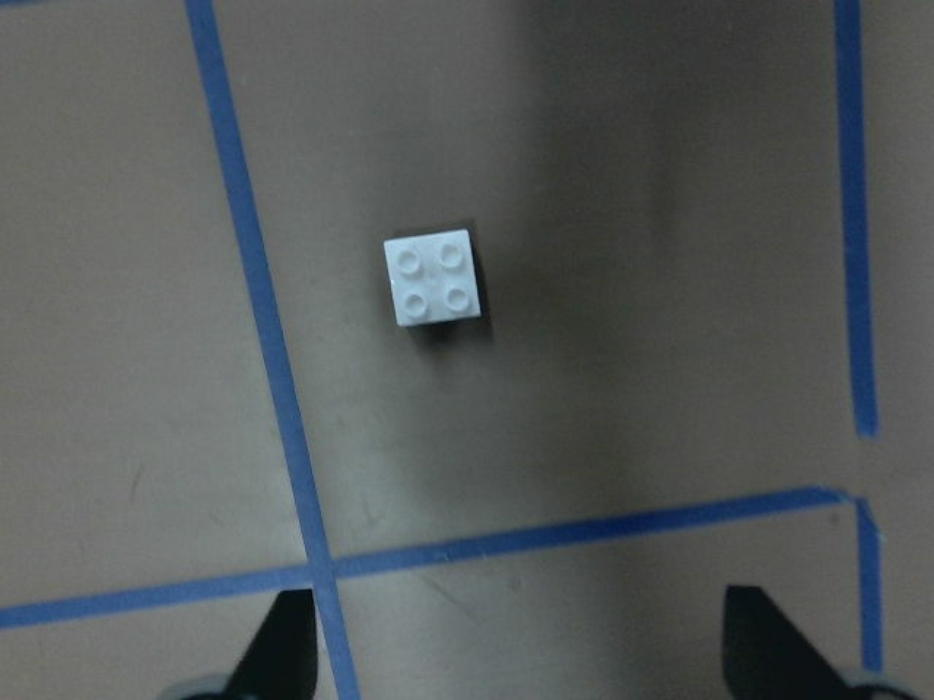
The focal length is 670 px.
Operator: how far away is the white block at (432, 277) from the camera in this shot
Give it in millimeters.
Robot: approx. 263 mm
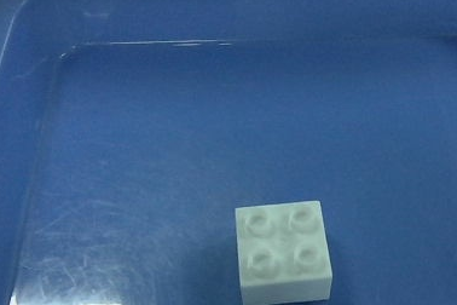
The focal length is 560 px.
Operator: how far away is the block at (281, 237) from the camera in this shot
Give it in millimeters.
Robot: approx. 200 mm
